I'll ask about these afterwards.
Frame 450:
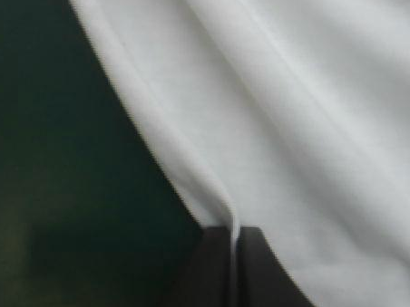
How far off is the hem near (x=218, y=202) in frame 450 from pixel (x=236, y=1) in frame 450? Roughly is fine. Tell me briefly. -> About 5 cm.
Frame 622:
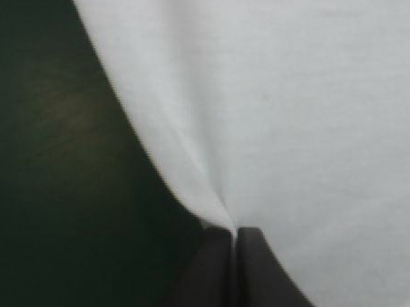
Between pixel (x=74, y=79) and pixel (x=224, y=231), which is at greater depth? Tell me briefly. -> Farther: pixel (x=74, y=79)
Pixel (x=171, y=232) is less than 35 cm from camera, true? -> Yep.
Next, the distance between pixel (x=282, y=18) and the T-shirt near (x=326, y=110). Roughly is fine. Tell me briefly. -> Roughly 3 cm in a straight line.
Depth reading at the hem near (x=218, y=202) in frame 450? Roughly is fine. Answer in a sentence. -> Its depth is about 12 cm.
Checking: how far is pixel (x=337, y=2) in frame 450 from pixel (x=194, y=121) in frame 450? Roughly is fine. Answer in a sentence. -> I get 5 cm.
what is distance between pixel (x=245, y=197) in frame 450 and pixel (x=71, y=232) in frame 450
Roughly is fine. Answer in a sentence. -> The distance is about 5 cm.
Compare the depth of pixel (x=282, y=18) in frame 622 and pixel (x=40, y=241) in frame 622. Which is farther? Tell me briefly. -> Pixel (x=40, y=241) in frame 622, by depth.
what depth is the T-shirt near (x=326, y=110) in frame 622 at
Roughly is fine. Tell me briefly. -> About 14 cm.
